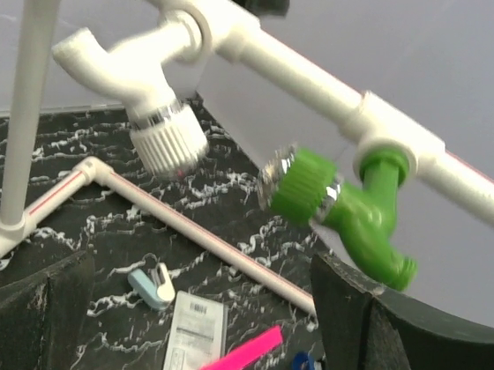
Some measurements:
How far forward must the end effector still travel before its fingertips draw even with the green faucet in centimeters?
=> 4.5
How much does the wrist need to advance for the fingertips to be even with the pipe near column 11, row 206 in centimeters?
=> 21.2
How far to the left or right of where the gripper is pointing is the pipe near column 11, row 206 in centimeters? Count right as positive.
=> -23.3
which way to nudge the arm for the green faucet, left or right
=> right
